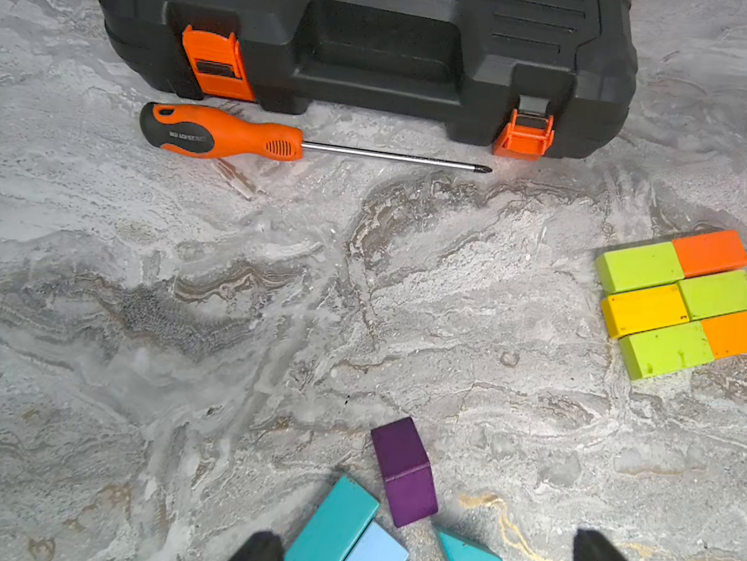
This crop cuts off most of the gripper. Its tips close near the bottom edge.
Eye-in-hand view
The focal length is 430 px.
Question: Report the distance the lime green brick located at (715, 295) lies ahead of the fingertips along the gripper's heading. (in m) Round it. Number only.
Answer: 0.23

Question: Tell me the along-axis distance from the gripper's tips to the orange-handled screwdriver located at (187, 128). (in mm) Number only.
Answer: 261

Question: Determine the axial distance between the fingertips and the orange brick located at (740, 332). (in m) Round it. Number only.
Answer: 0.22

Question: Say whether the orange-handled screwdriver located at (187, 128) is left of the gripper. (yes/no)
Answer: yes

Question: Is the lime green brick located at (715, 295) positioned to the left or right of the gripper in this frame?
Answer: right

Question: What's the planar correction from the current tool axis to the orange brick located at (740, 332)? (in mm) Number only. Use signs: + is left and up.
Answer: -234, -67

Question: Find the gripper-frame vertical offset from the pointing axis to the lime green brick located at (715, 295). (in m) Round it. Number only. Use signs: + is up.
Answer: -0.05

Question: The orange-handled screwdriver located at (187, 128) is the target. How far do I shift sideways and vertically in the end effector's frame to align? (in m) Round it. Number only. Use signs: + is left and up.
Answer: 0.17, 0.06

